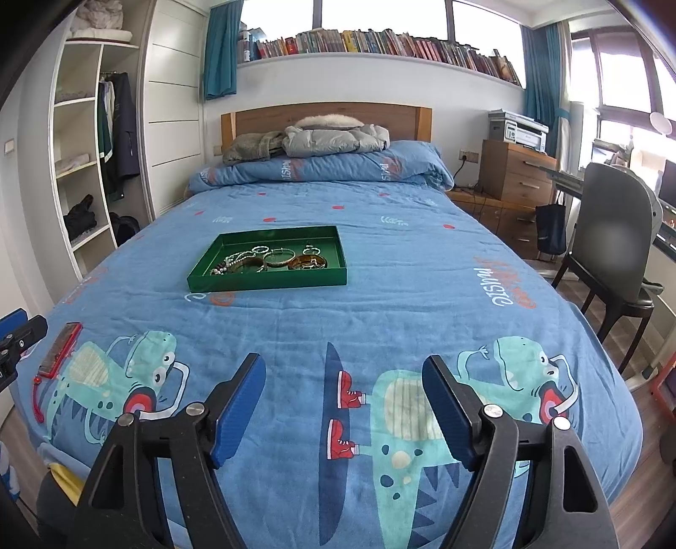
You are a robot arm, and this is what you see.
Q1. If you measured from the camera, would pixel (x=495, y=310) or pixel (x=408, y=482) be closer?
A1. Pixel (x=408, y=482).

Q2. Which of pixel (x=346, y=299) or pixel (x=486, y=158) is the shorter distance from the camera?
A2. Pixel (x=346, y=299).

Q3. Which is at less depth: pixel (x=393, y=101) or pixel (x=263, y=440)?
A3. Pixel (x=263, y=440).

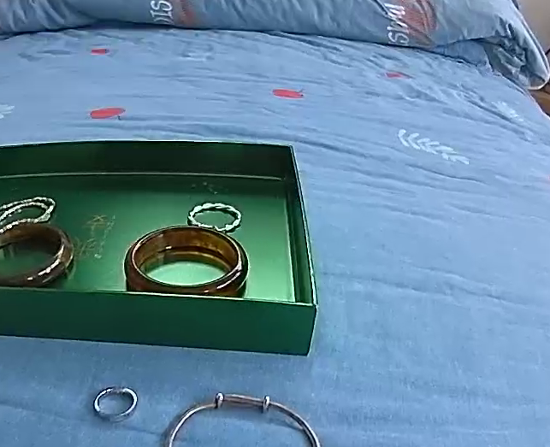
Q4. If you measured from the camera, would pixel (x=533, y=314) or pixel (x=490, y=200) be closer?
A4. Pixel (x=533, y=314).

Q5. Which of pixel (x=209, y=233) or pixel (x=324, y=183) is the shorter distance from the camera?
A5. Pixel (x=209, y=233).

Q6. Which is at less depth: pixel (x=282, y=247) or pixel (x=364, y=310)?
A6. Pixel (x=364, y=310).

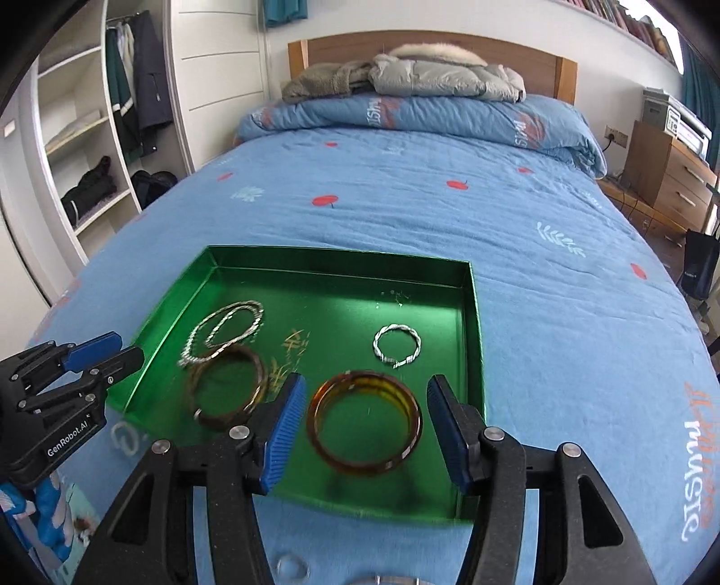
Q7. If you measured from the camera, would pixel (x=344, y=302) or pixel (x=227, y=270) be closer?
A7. Pixel (x=344, y=302).

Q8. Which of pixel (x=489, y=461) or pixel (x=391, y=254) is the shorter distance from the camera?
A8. Pixel (x=489, y=461).

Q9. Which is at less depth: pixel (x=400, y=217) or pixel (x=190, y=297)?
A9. Pixel (x=190, y=297).

